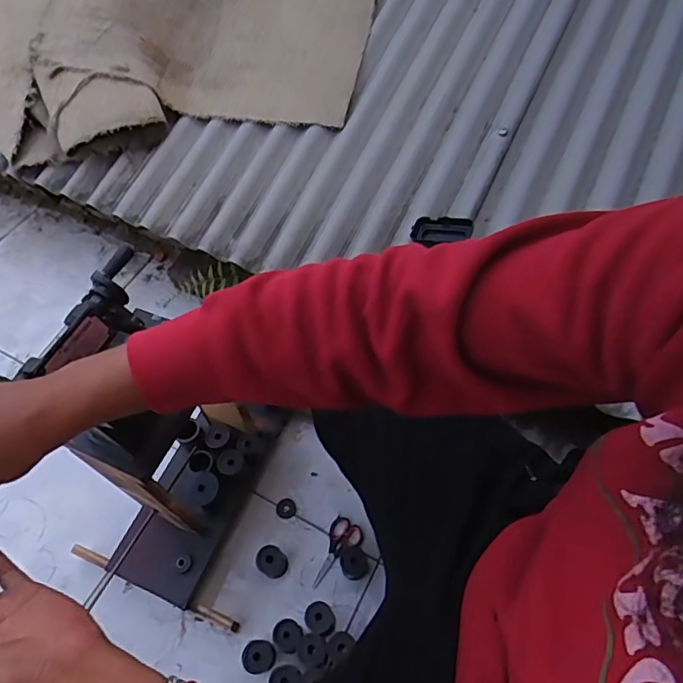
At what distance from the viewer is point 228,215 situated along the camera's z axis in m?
1.077

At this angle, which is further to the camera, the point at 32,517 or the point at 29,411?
the point at 32,517

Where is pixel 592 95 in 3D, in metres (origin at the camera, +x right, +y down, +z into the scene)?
(0.563, -0.551, 1.169)

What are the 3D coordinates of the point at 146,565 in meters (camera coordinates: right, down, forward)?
(-0.309, 0.355, 0.826)

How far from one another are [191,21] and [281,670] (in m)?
1.374

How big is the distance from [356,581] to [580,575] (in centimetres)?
59.9

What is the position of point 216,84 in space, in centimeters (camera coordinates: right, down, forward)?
(-29.1, -59.7, 121.1)

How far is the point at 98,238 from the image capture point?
1.349 metres

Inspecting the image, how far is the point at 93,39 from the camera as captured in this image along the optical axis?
1.128 meters

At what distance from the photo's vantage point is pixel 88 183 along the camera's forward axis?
1.142 meters

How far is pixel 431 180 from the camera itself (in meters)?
1.042

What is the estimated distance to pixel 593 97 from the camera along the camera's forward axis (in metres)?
1.169

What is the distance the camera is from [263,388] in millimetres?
406

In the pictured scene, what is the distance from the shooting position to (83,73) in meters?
1.124

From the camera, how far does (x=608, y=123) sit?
1.055 m

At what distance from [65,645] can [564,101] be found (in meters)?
1.259

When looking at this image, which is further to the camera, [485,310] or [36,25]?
[36,25]

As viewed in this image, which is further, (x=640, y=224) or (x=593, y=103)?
(x=593, y=103)

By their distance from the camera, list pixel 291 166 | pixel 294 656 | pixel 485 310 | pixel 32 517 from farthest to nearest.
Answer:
pixel 291 166 → pixel 32 517 → pixel 294 656 → pixel 485 310

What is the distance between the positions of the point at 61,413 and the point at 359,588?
2.145ft

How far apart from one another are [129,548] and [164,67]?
3.375 feet

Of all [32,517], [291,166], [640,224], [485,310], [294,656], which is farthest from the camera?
[291,166]

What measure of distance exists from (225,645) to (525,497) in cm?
55.2
